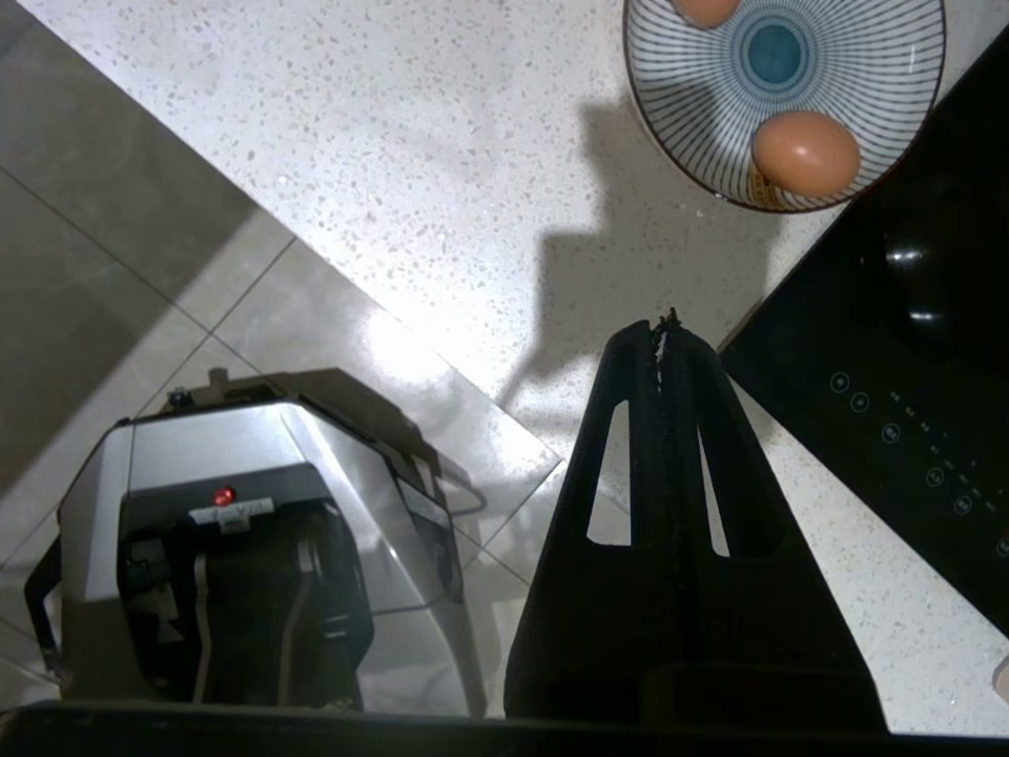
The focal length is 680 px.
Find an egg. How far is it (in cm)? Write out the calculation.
Location: (804, 148)
Edge pixels: (752, 154), (860, 154)
Size in pixels = 860 − 752 = 108 px
Actual size ≈ 5.6 cm
Depth = focal length × actual size ÷ size in pixels = 680 × 5.6 ÷ 108 = 35.3 cm
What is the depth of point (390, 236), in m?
0.366
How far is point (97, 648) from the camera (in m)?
0.905
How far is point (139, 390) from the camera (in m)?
1.110
